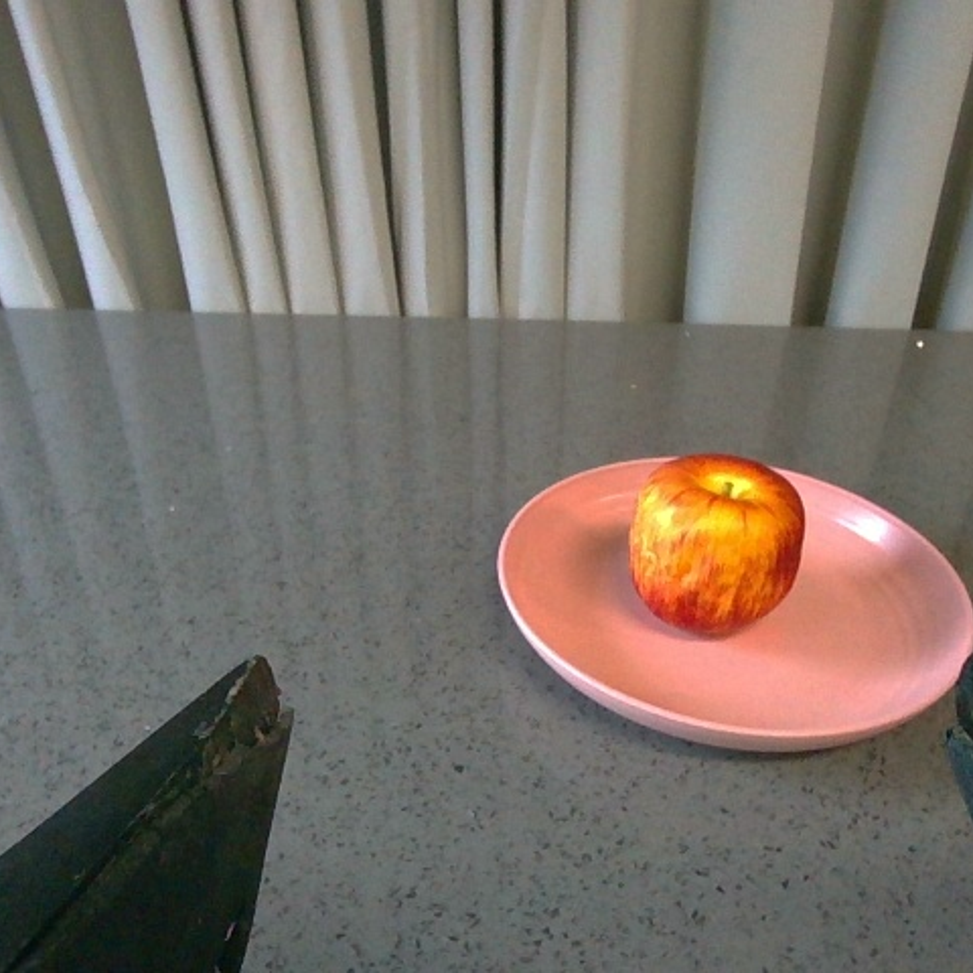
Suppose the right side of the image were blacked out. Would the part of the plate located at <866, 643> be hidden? Yes
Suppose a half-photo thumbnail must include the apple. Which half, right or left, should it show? Right
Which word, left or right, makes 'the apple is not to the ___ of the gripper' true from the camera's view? Left
